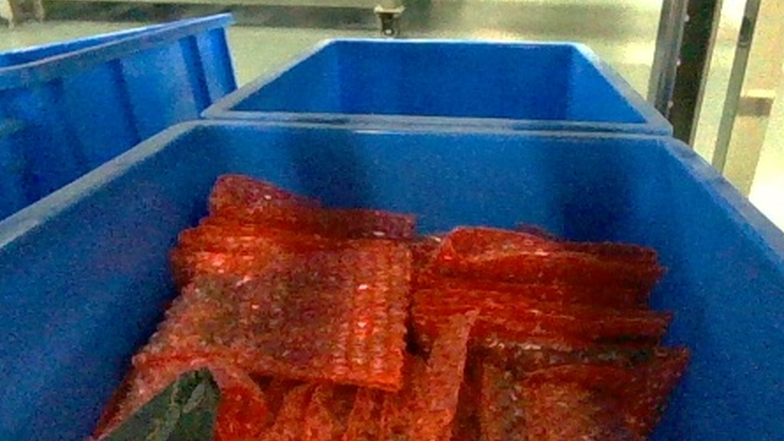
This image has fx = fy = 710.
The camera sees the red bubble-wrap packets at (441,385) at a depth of thirty-three centimetres.
